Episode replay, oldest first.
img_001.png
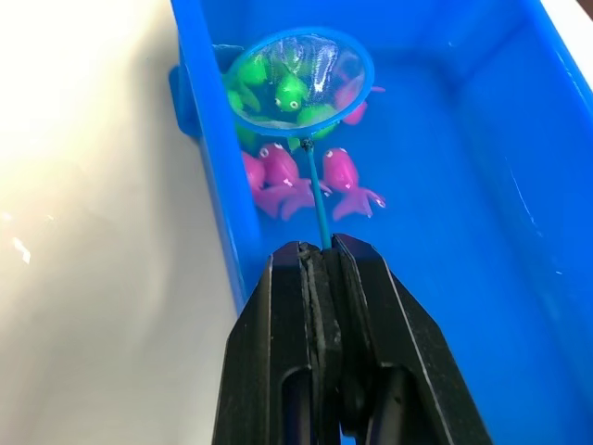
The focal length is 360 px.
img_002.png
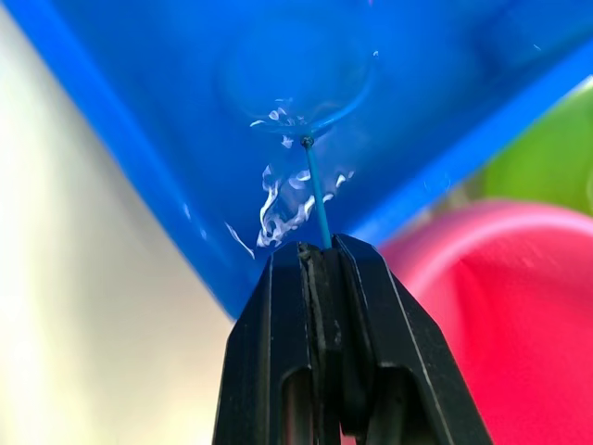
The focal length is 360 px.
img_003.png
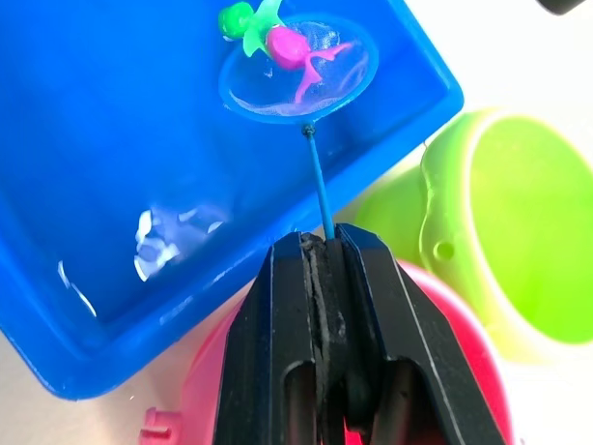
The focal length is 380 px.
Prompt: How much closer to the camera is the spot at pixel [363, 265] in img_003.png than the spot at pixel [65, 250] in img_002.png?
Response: 9.3 cm.

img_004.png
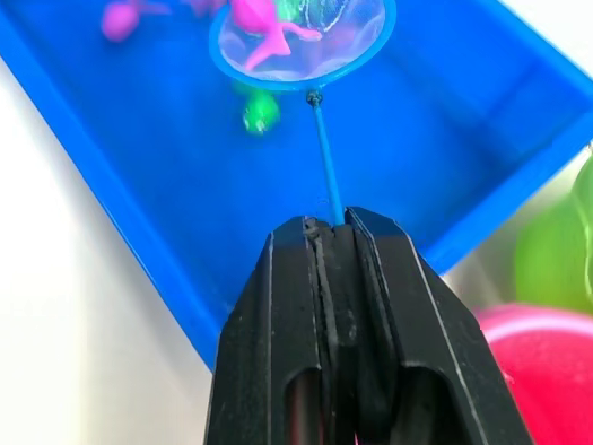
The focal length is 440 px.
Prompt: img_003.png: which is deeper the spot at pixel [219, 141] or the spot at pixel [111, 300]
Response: The spot at pixel [219, 141].

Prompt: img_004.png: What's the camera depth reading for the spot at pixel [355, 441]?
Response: 6.4 cm.

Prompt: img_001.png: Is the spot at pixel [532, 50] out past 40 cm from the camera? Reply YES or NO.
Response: NO.

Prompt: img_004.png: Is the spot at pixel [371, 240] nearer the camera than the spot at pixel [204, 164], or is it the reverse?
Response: The spot at pixel [371, 240].

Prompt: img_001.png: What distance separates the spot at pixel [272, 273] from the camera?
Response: 7.1 cm.

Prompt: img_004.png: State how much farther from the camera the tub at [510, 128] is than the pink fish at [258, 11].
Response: 5.0 cm.

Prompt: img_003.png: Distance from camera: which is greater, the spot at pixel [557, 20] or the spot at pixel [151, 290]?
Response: The spot at pixel [557, 20].

